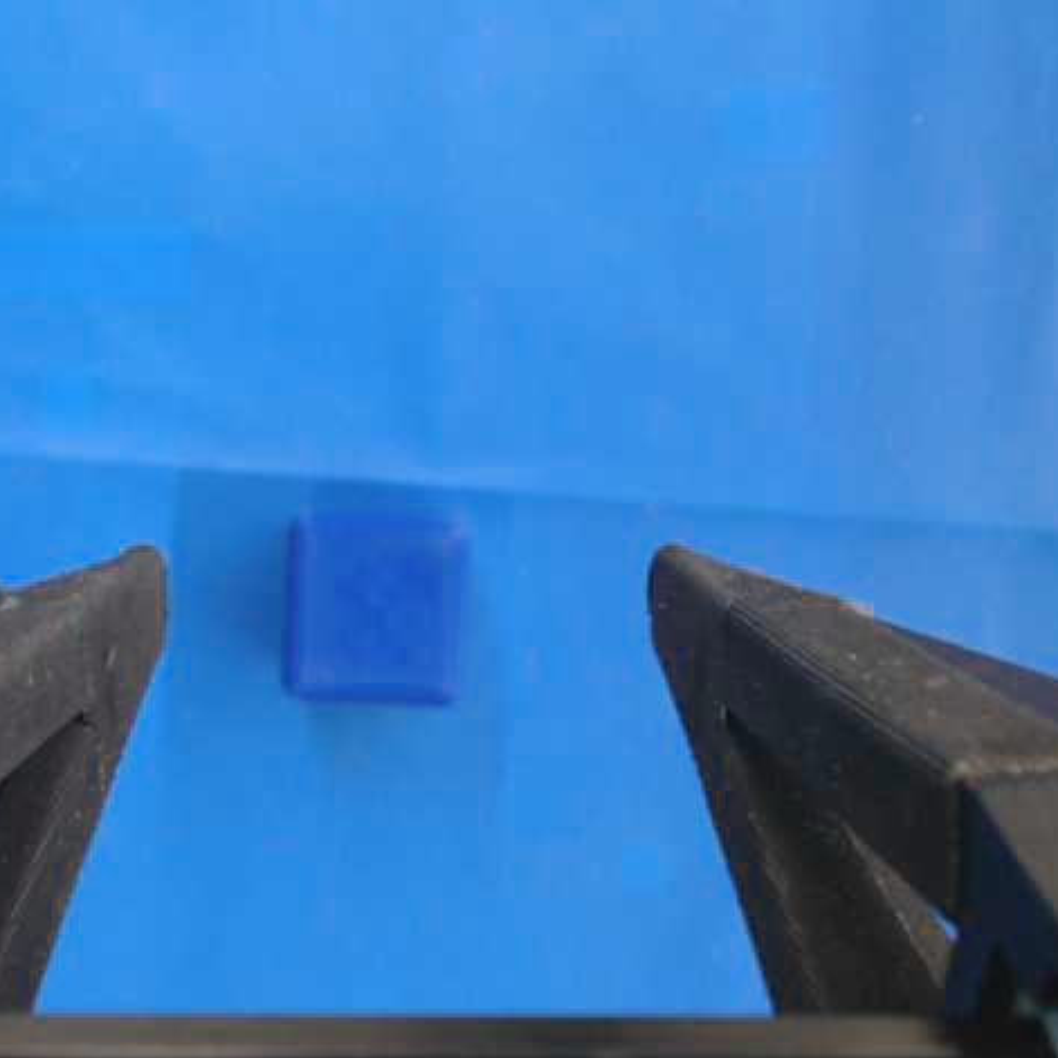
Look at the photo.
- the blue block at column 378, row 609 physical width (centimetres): 3.7
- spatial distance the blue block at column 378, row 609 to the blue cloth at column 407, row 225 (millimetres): 96
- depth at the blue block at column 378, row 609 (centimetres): 30.3
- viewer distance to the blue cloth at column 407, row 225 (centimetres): 33.8
